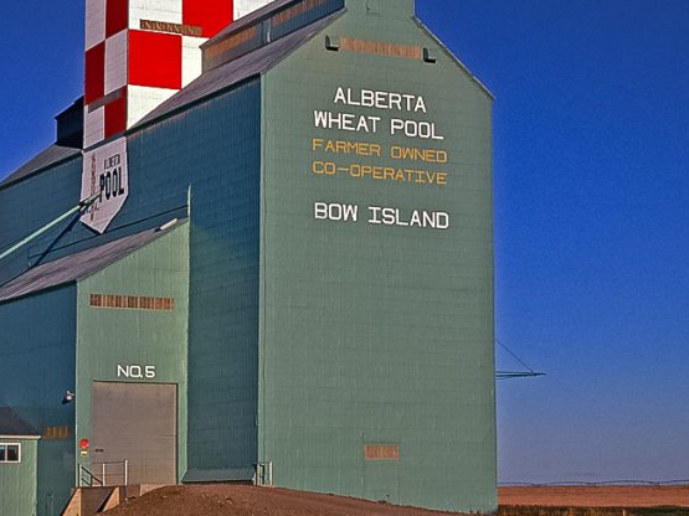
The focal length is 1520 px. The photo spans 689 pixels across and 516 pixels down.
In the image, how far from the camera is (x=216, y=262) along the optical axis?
175 feet

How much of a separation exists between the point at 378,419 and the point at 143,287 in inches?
389

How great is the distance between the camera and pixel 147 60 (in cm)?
6227

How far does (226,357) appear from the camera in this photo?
52.4 meters

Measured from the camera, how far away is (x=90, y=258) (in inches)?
2344

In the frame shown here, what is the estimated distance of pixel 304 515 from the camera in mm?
40593

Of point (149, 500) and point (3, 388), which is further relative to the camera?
point (3, 388)

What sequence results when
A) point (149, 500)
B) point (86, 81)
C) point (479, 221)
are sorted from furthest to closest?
1. point (86, 81)
2. point (479, 221)
3. point (149, 500)

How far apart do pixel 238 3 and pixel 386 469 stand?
23.0m

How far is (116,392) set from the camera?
53643mm

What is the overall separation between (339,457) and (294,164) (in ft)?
32.9

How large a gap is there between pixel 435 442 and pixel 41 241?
78.5ft

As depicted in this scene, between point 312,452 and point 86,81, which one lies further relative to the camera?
point 86,81

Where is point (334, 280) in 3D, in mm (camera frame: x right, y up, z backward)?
(-340, -782, -51962)

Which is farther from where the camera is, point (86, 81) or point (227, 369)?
point (86, 81)

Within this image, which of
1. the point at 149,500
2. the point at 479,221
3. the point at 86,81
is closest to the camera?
the point at 149,500

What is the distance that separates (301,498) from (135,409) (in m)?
10.4

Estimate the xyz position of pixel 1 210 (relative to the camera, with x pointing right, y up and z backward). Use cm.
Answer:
(-1670, 233, -7392)

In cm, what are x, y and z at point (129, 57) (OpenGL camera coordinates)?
(-882, 823, -6211)

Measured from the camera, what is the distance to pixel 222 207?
53.4 metres

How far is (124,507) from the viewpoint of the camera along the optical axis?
154 ft

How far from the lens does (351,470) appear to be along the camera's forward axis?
51.3m

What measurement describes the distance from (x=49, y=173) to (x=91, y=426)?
19.4 metres
